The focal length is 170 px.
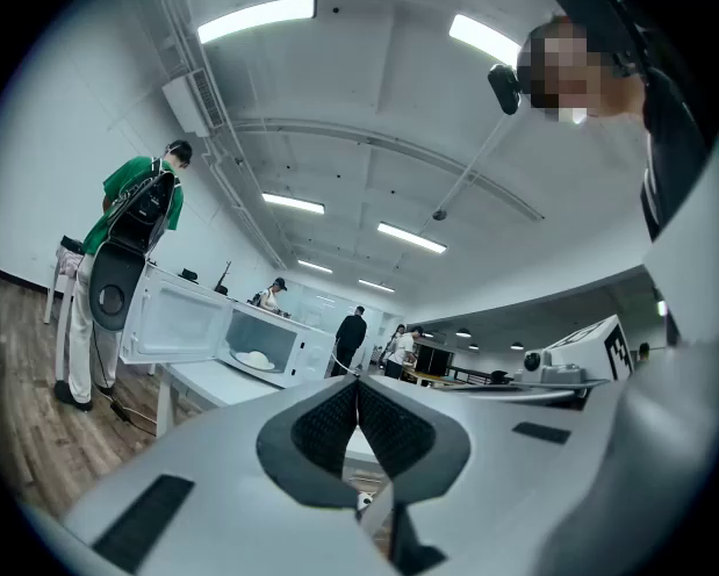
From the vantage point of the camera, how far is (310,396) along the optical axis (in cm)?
7.6

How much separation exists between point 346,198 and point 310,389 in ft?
12.630

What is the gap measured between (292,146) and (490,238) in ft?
13.471

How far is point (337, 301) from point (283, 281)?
2.391m

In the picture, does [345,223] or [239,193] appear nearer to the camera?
[239,193]

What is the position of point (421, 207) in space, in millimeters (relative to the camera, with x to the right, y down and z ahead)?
(1162, -1520, 3015)

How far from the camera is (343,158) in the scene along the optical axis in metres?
2.502

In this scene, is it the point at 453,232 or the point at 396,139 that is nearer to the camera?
the point at 396,139

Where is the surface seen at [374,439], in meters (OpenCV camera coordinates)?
(0.009, 0.088, 0.083)

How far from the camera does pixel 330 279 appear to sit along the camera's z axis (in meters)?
5.554

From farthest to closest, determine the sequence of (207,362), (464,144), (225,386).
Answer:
(464,144)
(207,362)
(225,386)

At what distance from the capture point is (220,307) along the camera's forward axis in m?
0.514

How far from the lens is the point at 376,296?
18.033 feet

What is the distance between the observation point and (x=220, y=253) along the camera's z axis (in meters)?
3.384

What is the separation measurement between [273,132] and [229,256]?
304.7 centimetres

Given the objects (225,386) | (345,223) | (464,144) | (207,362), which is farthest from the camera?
(345,223)

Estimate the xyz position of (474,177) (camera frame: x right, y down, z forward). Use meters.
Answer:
(1.555, -1.492, 1.871)

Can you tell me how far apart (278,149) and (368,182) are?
1800 mm

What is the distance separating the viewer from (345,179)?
293.9cm

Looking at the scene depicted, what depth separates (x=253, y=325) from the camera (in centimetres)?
78.6

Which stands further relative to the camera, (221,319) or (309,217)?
(309,217)

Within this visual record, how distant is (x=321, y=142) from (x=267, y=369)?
124.39 inches

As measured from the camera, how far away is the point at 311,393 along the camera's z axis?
0.264ft
